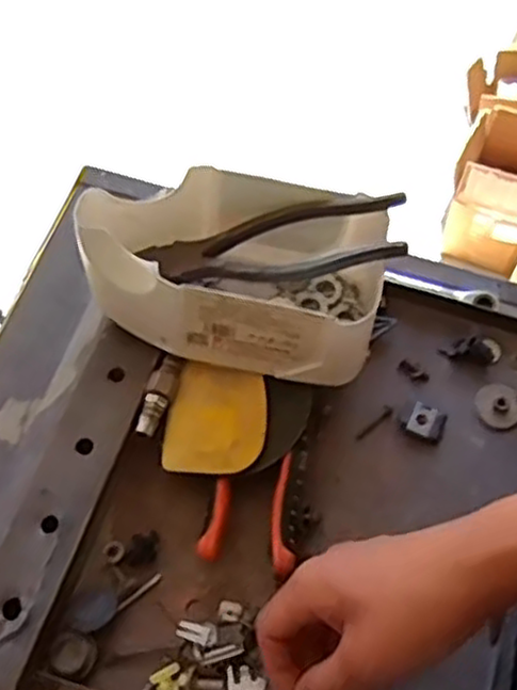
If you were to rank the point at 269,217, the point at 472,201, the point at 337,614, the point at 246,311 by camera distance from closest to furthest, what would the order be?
the point at 337,614
the point at 246,311
the point at 269,217
the point at 472,201

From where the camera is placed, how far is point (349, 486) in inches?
18.85

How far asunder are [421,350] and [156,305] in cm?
19.2

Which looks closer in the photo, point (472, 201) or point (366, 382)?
point (366, 382)

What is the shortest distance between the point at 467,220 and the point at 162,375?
118.4 centimetres

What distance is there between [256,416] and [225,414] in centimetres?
1.9

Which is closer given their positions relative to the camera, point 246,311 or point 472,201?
point 246,311

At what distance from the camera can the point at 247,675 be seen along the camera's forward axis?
432mm

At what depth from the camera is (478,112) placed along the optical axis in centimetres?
158.2

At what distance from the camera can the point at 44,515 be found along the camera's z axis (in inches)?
17.63

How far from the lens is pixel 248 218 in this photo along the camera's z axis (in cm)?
47.4

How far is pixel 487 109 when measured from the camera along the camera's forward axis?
1.548m

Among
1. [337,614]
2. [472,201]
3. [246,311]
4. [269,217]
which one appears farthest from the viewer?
[472,201]

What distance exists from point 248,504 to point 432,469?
118 mm

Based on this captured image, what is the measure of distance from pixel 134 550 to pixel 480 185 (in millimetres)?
1238

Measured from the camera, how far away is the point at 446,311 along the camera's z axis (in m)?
0.535

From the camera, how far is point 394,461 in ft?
1.605

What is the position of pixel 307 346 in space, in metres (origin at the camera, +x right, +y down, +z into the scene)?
(0.028, 0.001, 0.442)

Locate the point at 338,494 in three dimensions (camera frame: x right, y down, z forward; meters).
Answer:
(0.049, 0.092, 0.475)

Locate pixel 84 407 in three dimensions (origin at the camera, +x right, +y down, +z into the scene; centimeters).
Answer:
(-10.7, 3.9, 47.7)

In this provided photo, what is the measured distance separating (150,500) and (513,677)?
0.757 feet

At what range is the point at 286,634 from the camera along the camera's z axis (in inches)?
14.85

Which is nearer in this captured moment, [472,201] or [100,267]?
[100,267]
